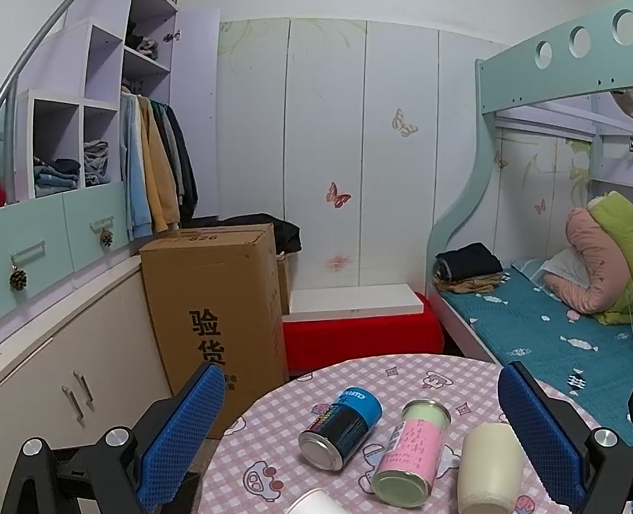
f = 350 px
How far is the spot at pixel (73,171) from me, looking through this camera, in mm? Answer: ~862 mm
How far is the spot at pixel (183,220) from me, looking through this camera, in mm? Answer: ~1564 mm
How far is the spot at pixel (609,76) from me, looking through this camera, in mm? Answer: ~651 mm
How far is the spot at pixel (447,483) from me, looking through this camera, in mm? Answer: ~328 mm
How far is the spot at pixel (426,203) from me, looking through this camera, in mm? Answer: ~1756 mm
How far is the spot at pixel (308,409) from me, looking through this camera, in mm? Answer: ~498 mm
